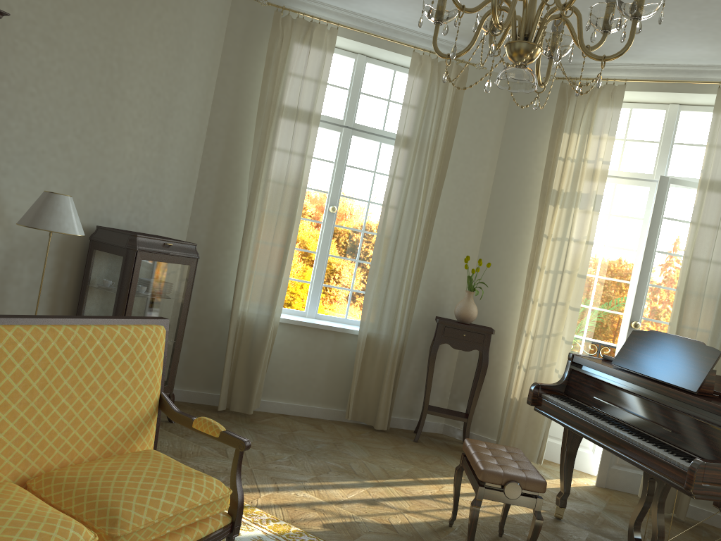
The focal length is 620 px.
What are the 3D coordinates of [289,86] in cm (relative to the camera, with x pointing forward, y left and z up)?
(529, 60, 156)

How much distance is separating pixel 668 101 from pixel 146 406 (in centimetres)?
505

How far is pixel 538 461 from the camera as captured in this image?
539 cm

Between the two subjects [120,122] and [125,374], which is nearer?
[125,374]

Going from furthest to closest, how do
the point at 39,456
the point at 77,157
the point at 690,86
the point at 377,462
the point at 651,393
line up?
the point at 690,86 → the point at 377,462 → the point at 77,157 → the point at 651,393 → the point at 39,456

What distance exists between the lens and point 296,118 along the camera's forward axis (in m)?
5.27

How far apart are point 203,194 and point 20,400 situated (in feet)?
10.9

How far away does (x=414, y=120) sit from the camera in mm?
5564

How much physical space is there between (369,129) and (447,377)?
249 centimetres

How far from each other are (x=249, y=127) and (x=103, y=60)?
52.8 inches

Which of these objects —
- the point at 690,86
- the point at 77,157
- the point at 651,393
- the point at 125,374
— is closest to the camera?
the point at 125,374

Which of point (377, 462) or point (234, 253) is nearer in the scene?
point (377, 462)

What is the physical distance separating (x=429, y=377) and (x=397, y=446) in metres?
0.67

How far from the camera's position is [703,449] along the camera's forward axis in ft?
10.4

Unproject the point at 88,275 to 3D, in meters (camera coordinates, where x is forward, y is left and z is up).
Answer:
(4.40, 1.92, -0.03)

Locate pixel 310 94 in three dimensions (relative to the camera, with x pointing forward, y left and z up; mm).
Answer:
(5311, 422, 1500)

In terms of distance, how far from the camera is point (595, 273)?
19.0 ft

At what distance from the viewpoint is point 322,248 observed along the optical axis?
5.92 meters

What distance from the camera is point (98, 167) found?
14.7 feet

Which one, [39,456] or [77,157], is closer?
[39,456]

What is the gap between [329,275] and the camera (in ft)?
19.6

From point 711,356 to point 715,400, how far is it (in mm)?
250

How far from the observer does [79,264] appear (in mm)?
4493
